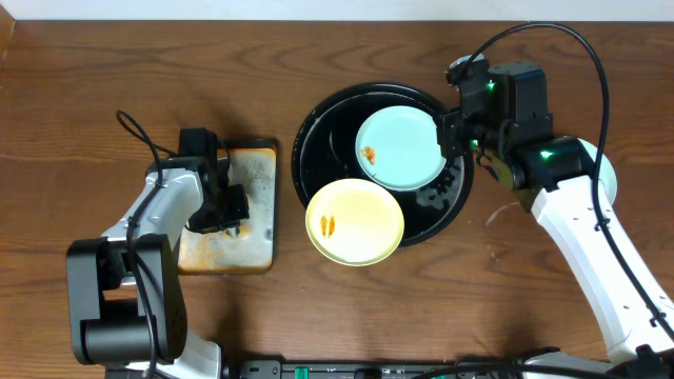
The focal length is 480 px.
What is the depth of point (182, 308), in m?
0.508
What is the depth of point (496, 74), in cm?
55.6
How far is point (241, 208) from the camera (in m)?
0.824
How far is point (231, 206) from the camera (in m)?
0.821
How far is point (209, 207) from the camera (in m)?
0.749
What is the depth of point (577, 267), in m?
0.481
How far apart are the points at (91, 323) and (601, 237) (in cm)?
49.6
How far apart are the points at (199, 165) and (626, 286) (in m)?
0.513
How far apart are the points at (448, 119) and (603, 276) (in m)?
0.290
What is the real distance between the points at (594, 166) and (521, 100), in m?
0.104
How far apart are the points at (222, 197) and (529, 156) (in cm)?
47.7
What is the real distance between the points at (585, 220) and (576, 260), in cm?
4.1
